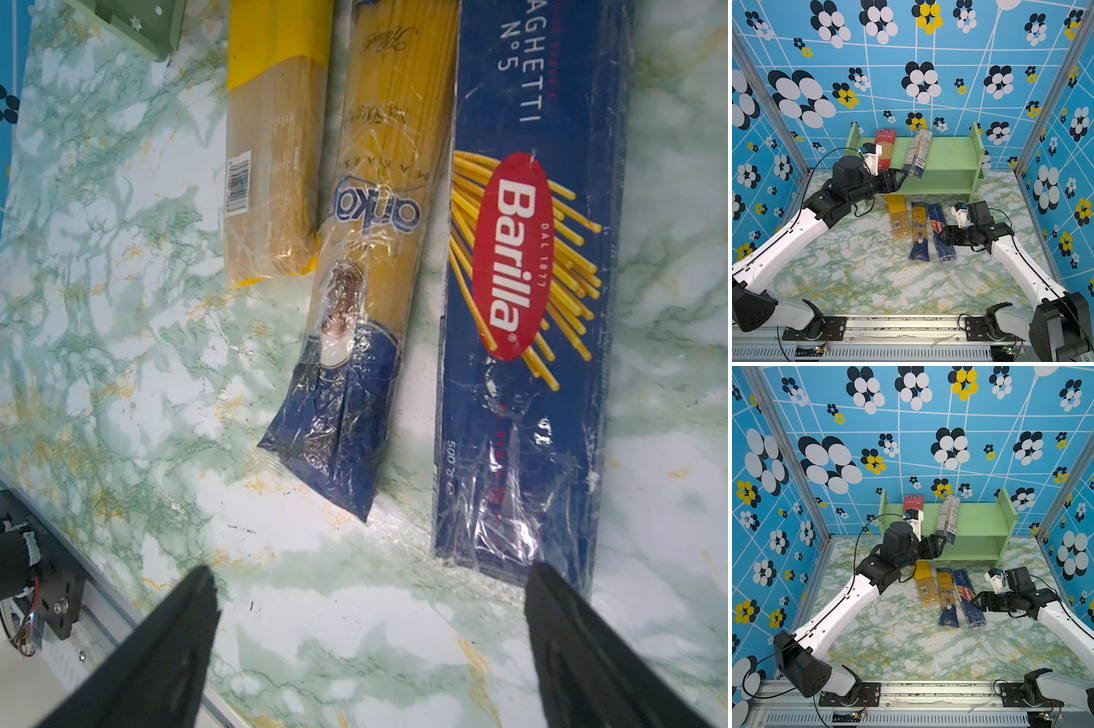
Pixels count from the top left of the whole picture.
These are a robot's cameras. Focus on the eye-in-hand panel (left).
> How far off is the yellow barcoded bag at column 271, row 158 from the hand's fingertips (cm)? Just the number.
23.2
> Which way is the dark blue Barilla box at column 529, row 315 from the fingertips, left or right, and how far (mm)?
right: 69
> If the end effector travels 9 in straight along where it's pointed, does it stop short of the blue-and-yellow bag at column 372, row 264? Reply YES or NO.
NO
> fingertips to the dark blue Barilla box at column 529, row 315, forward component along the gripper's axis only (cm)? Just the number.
9.5
